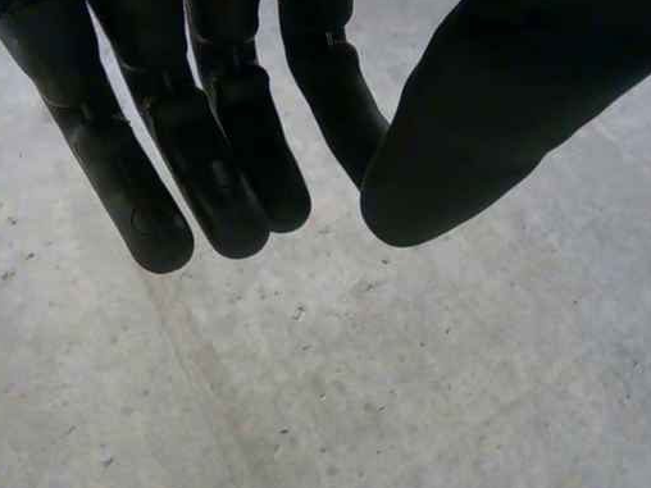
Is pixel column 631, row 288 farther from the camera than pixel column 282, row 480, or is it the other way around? pixel column 631, row 288
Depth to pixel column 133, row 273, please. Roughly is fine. 0.70 metres
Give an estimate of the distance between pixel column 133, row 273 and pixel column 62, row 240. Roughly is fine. 0.11 metres
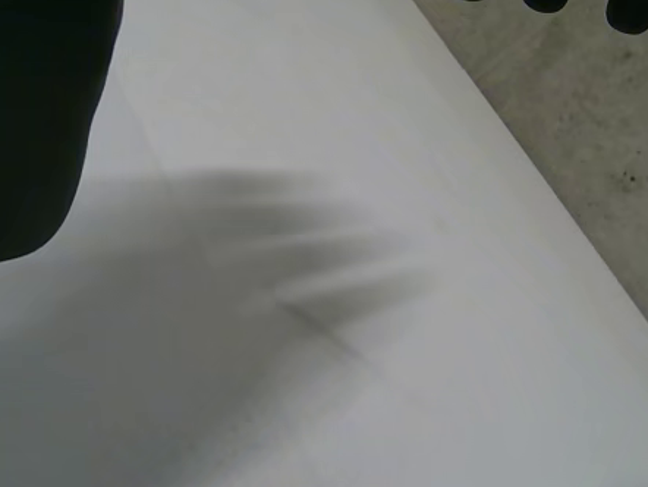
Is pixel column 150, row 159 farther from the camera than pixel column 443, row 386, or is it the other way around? pixel column 443, row 386
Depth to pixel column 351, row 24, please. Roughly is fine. 0.48 metres
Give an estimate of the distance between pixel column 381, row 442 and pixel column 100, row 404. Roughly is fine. 0.11 metres
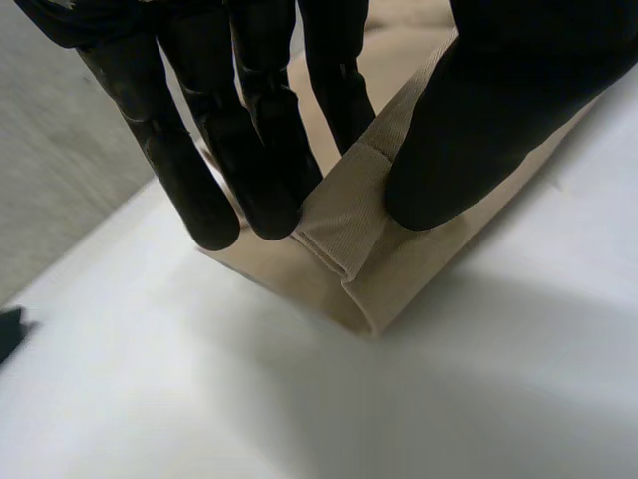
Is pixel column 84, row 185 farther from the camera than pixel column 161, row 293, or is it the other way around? pixel column 84, row 185
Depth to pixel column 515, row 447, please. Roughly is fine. 0.10 metres
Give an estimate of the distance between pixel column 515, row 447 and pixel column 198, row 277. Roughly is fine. 0.18 metres
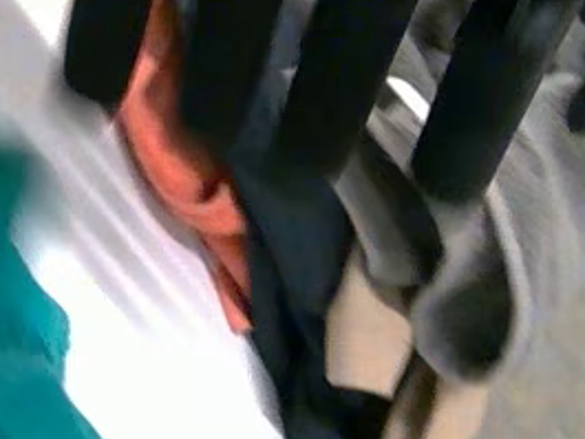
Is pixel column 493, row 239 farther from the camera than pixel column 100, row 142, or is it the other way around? pixel column 493, row 239
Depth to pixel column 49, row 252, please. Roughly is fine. 0.30 metres
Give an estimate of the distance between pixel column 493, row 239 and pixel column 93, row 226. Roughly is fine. 0.20 metres
